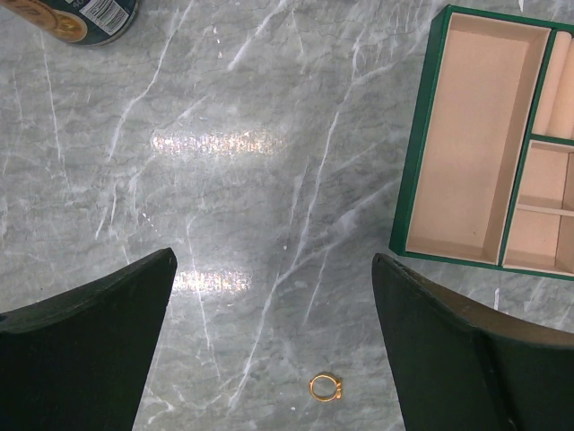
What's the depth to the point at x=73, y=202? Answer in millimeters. 245 mm
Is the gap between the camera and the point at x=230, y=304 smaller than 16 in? yes
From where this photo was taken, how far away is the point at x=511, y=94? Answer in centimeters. 23.1 cm
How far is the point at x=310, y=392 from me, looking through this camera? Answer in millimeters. 264 mm
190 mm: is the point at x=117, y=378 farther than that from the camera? no
